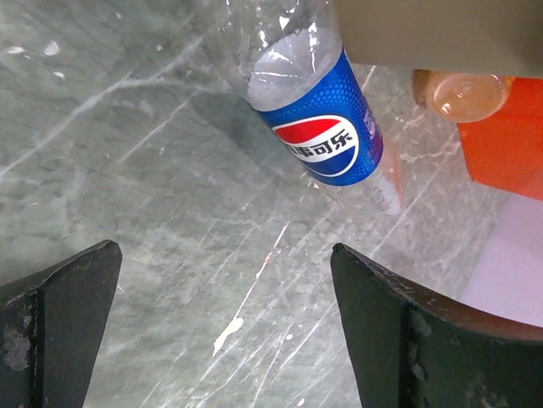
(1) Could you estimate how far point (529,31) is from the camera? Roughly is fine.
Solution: 0.16 meters or so.
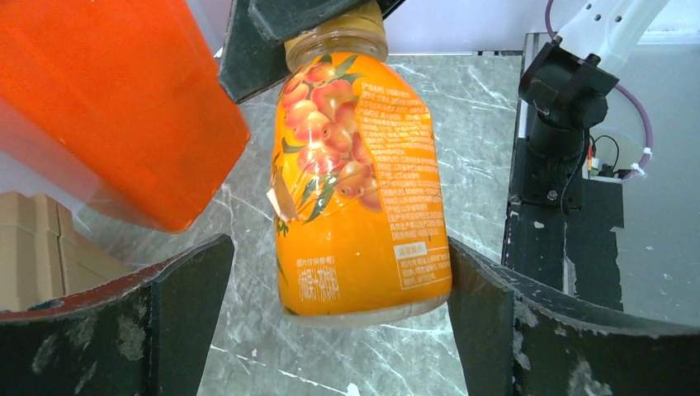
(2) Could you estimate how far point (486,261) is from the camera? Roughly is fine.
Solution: 0.11 meters or so.
